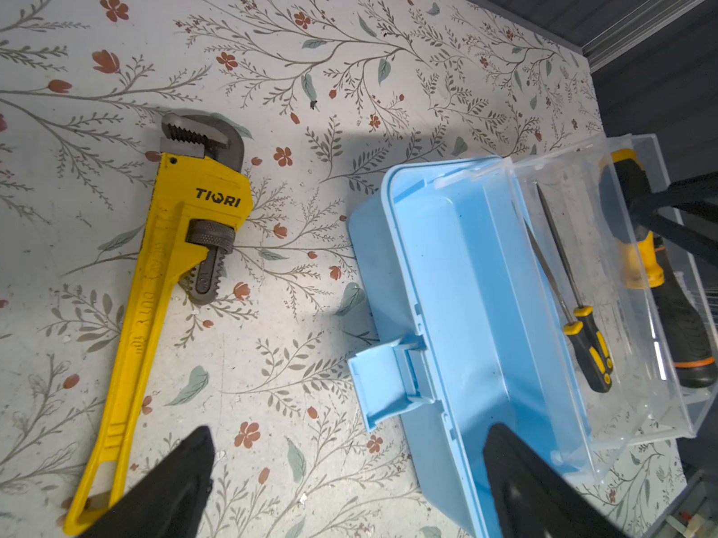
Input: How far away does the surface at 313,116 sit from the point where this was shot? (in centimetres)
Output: Measured from the camera, the surface at 313,116 is 27.1 cm away.
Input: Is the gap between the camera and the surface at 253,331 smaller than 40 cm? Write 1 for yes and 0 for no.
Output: 1
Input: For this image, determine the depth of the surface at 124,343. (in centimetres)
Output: The surface at 124,343 has a depth from the camera of 17.1 cm.
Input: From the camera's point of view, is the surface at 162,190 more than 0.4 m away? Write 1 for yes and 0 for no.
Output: 0
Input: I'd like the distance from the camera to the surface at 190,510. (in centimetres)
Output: The estimated depth of the surface at 190,510 from the camera is 8.0 cm.
